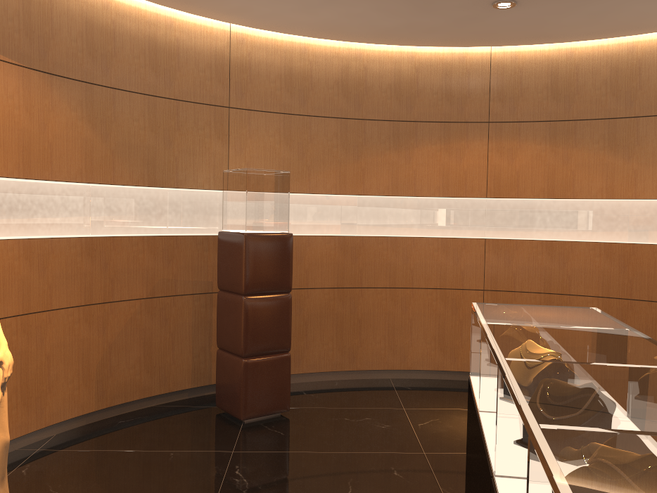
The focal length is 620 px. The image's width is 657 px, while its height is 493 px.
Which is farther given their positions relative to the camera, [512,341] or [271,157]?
[271,157]

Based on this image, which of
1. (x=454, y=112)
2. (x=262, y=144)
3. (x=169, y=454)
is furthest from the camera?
(x=454, y=112)

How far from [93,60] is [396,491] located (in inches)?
146

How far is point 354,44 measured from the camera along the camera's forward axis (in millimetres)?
6062

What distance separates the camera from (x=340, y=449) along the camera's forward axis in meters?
4.43

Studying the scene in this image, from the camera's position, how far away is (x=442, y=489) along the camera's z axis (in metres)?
3.80

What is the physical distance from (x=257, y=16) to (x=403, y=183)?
6.93ft

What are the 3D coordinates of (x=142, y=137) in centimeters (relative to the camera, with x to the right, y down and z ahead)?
(-151, -88, 506)

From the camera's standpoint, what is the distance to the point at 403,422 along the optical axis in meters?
5.02

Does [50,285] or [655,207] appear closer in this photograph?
[50,285]

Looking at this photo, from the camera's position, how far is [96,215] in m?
4.77

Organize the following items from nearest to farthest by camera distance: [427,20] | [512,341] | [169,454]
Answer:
[512,341]
[169,454]
[427,20]

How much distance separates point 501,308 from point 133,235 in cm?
320

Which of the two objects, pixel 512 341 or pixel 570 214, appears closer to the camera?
pixel 512 341

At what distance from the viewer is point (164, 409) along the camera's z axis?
523 centimetres

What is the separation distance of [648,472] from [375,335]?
5218 mm

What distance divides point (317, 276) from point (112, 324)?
6.53ft

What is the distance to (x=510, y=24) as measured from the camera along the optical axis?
529 cm

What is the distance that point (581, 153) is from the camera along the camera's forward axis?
5.87m

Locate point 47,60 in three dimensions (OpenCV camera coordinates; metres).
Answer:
(-1.95, -1.29, 4.34)

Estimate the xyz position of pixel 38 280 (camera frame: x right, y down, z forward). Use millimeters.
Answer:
(-2015, 239, 4356)

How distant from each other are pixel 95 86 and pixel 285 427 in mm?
2977

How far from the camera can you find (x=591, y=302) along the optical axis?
5.88 m
